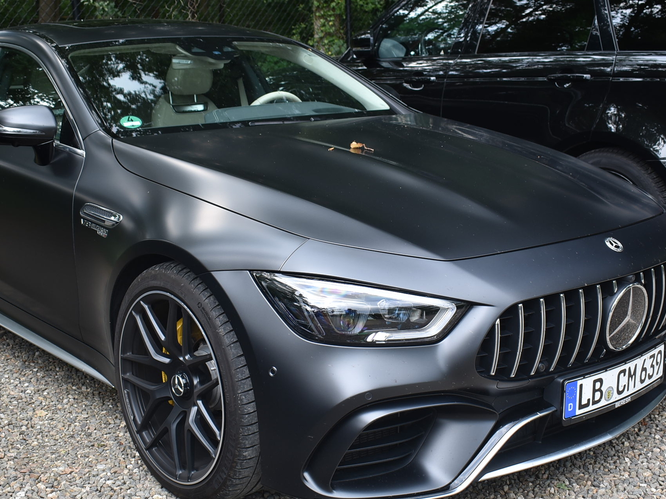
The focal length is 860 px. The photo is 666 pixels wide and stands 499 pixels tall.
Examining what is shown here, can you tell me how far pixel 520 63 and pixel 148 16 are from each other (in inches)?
314

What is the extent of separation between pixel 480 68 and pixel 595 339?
313 centimetres

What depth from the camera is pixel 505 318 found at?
239 centimetres

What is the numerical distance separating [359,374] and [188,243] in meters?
0.70

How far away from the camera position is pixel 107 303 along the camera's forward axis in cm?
297

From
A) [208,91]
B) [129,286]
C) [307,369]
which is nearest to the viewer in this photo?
[307,369]

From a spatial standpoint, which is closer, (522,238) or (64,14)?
(522,238)

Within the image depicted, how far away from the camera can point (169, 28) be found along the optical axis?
389cm

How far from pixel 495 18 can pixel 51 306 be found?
11.2 feet

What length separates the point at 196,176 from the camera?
2.79m

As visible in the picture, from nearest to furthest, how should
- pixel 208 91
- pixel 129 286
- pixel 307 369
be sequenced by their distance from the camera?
pixel 307 369
pixel 129 286
pixel 208 91

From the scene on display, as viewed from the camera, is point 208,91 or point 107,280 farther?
point 208,91

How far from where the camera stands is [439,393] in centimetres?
235

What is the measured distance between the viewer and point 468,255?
2.43m

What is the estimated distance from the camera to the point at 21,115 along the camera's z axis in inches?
123

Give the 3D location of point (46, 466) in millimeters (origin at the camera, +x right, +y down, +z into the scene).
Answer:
(-1036, 783, 3097)

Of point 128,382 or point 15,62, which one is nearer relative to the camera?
point 128,382

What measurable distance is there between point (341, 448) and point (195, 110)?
165 centimetres

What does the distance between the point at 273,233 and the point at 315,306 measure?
0.28 m

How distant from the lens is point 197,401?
2.67 metres

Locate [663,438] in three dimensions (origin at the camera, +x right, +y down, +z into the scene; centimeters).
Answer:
(124, 71, 322)

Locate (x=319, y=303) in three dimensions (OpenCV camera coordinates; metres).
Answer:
(-0.04, 0.15, 2.35)

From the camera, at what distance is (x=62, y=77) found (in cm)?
337
